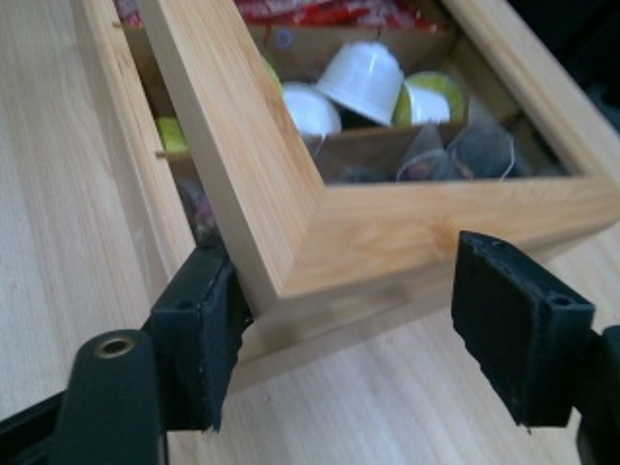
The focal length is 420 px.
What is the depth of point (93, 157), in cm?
22.4
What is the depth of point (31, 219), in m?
0.198
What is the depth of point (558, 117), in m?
0.243
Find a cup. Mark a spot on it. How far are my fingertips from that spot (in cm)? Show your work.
Where the fingertips would meet: at (346, 257), depth ≈ 11.2 cm
Cup: at (361, 82), depth ≈ 22.1 cm
Forward = object depth − fingertip depth = 22.1 − 11.2 = 10.9 cm
Right of the fingertips ≈ 1.6 cm
Down from the fingertips ≈ -8.5 cm
Distance = √(forward² + right² + down²) = √(10.9² + 1.6² + (-8.5)²) = 13.9 cm
